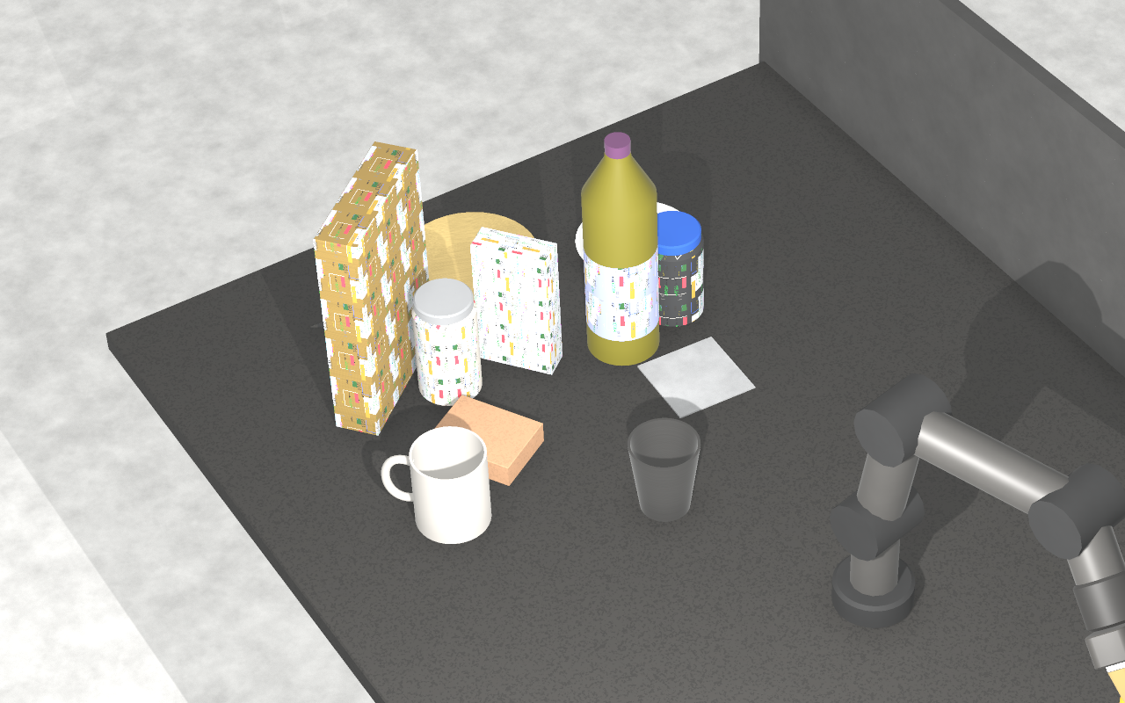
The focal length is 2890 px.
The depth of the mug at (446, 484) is 3.20m.
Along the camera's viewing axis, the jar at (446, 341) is 3.36m out.
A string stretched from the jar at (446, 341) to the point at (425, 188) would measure 1.49m.
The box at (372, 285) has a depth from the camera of 3.28m.
